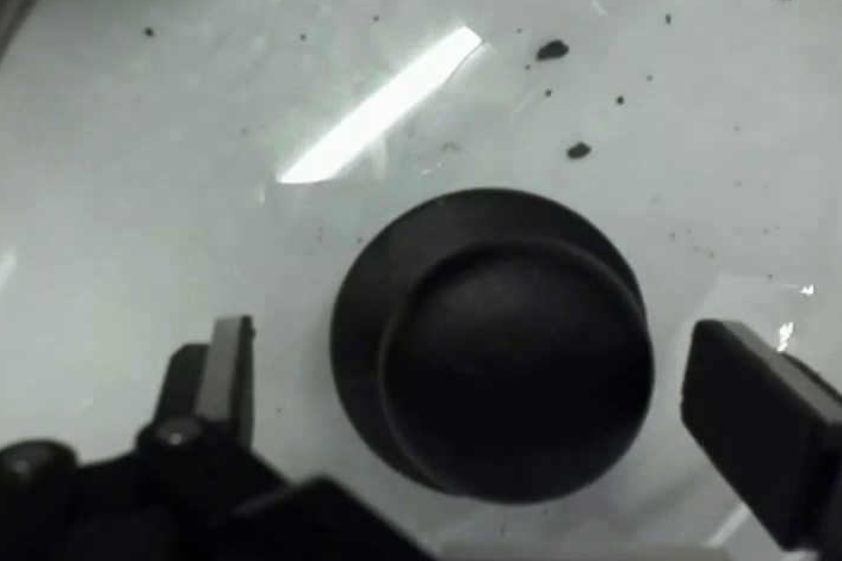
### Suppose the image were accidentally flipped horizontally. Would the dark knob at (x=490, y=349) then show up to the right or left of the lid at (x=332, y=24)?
Left

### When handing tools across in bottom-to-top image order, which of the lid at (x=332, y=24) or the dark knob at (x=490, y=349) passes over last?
The lid

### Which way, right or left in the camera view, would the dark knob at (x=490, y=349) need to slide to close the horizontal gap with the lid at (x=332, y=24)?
Left

